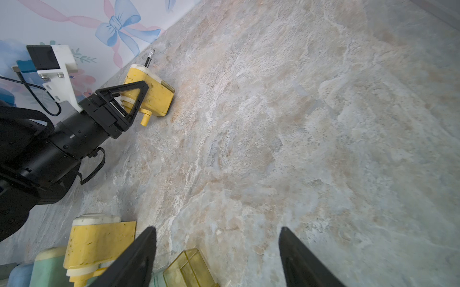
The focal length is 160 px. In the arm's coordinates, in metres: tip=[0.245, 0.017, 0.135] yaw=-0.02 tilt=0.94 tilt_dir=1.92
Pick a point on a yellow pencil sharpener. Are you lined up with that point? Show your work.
Yellow pencil sharpener: pixel (151, 95)
Spot straight below the gripper: (265, 224)
Error right in the image ≈ -0.182 m
Error up in the image ≈ 0.204 m
Image right, in the arm's axes = (cos(yaw), sin(yaw)) = (cos(-0.02), sin(-0.02)) = (1.000, -0.020)
Image up, in the arm's axes = (-sin(yaw), cos(yaw)) = (0.020, 1.000)
Move = error right × image right + error up × image up = -0.182 × (1.000, -0.020) + 0.204 × (0.020, 1.000) = (-0.178, 0.208) m
Goal = tip + move = (0.245, 0.017) + (-0.178, 0.208) = (0.067, 0.225) m
Length of the move = √((-0.178)² + 0.208²) = 0.274 m
Lined up (within 0.02 m)? 0.274 ≥ 0.02, so no
